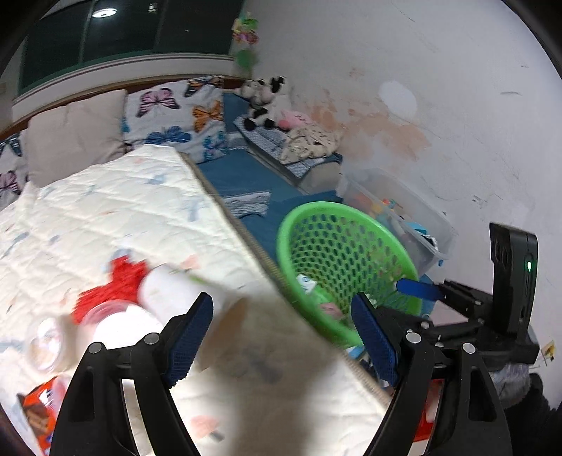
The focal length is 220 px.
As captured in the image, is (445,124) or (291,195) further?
(291,195)

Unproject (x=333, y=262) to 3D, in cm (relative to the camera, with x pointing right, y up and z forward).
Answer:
(12.3, -5.4, 48.5)

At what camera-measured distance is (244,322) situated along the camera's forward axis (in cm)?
21.1

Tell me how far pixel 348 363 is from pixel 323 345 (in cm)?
3.8

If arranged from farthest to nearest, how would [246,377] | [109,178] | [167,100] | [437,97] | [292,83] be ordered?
[292,83], [167,100], [437,97], [109,178], [246,377]

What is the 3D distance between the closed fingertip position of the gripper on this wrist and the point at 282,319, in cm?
10.8

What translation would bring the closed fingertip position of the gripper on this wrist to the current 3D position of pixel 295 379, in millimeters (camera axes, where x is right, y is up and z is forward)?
(15, -102, 47)

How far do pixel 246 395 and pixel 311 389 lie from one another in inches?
2.45

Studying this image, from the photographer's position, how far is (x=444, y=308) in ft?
2.56

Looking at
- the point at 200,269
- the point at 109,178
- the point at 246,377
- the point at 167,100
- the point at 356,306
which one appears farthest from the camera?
the point at 167,100

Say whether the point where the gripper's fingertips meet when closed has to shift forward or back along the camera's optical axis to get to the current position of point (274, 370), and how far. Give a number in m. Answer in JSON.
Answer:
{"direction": "forward", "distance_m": 0.051}

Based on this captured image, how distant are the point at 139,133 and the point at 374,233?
1.05 metres

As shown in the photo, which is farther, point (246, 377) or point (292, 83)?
point (292, 83)

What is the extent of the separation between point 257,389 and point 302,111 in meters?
1.31

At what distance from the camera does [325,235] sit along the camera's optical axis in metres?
0.44

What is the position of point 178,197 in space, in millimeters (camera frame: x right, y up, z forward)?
(-170, 69, 330)

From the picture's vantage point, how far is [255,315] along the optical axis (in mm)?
221

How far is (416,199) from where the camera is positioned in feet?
2.56

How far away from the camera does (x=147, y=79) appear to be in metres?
1.05

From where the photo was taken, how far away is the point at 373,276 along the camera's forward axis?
0.43m

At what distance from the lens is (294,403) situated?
159mm

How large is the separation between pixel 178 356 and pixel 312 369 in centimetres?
16.5

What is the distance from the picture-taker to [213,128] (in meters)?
1.02

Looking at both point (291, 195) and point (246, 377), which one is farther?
point (291, 195)

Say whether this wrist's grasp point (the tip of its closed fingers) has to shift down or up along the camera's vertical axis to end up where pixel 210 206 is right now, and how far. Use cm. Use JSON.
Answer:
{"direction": "up", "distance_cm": 8.7}

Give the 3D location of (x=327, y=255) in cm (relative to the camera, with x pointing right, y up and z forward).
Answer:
(10.5, -3.8, 47.7)

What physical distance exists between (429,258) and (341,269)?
32.1 centimetres
